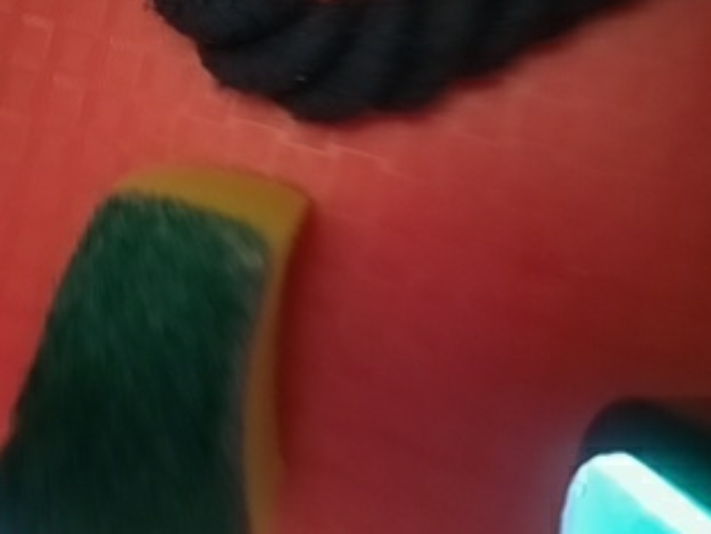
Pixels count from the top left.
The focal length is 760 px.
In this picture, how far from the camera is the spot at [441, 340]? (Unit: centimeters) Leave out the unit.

12.1

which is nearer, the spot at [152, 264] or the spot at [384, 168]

spot at [152, 264]

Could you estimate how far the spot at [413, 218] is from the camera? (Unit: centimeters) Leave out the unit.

11.8

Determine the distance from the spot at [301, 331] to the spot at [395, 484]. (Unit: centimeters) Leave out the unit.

2.9

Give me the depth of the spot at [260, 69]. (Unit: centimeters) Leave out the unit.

10.6

